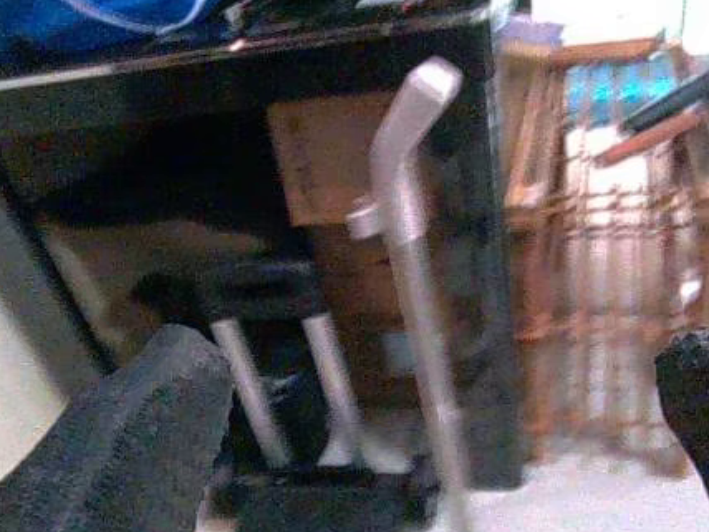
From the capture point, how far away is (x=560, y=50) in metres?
1.147

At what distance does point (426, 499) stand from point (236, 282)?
0.408 meters

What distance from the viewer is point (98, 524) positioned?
0.064 meters

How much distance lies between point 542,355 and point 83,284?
693mm

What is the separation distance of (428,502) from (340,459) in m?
0.223

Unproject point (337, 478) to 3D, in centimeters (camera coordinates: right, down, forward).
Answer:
(-2.6, 32.1, 100.5)

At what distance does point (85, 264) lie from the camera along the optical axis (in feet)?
3.468

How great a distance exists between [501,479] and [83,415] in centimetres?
100.7

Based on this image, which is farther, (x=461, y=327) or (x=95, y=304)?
(x=95, y=304)

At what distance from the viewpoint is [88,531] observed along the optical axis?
6.3cm

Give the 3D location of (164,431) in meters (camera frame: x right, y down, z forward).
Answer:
(-0.022, 0.019, 0.079)

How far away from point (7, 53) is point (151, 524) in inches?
36.59

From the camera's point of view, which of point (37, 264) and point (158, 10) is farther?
point (37, 264)

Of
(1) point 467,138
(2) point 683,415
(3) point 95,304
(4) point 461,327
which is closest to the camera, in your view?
(2) point 683,415

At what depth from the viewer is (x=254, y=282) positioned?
831 millimetres

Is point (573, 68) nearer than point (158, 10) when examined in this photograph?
No

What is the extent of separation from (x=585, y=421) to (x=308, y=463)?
0.450m

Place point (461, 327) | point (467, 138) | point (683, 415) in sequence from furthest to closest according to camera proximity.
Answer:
1. point (461, 327)
2. point (467, 138)
3. point (683, 415)

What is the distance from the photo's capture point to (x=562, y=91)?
1100 millimetres

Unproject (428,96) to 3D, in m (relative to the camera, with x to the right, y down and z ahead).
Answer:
(0.042, -0.095, 0.384)

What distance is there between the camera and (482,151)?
0.715 m

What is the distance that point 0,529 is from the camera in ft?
0.199

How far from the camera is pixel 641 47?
1.085 metres
